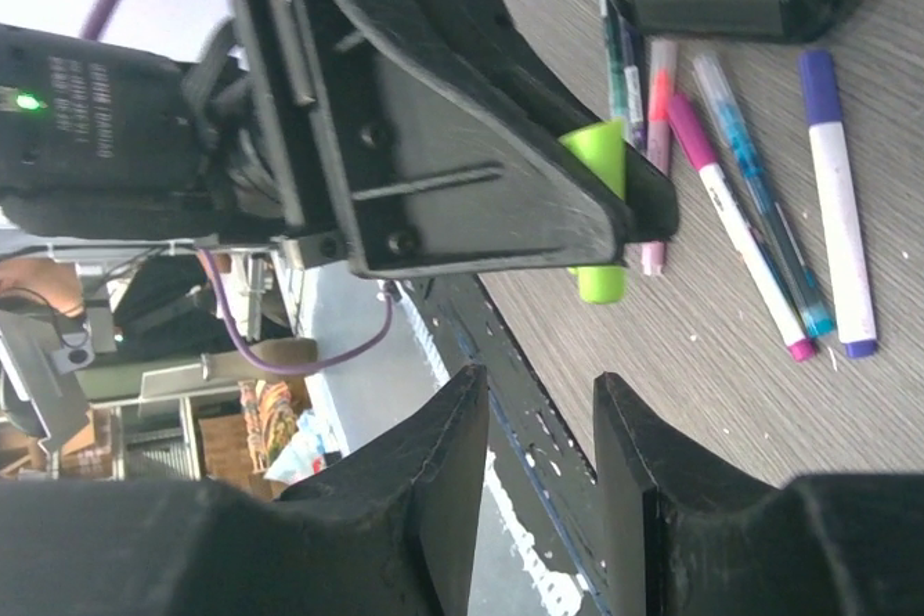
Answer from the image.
the blue cap at x=815, y=62 distance along gripper axis: 143 millimeters
lateral correction for the blue cap at x=815, y=62: 108 millimeters right
